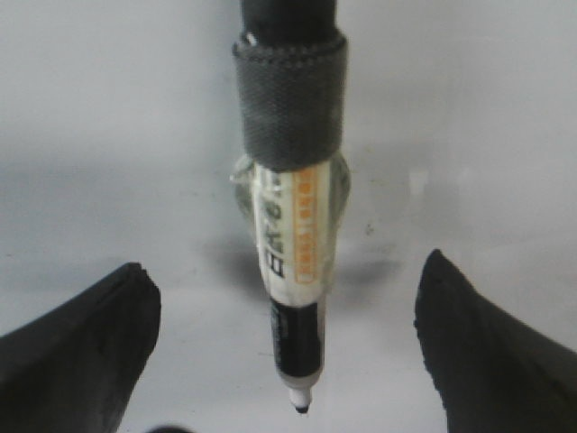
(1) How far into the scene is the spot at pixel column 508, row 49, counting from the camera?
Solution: Depth: 10.0 cm.
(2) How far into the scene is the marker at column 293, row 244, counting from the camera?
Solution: Depth: 9.6 cm.
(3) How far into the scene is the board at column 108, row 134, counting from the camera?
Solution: Depth: 10.7 cm.
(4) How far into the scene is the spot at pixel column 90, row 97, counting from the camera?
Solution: Depth: 10.0 cm.
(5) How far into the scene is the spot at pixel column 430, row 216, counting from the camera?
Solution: Depth: 13.1 cm.
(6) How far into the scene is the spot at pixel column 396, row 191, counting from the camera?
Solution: Depth: 12.4 cm.
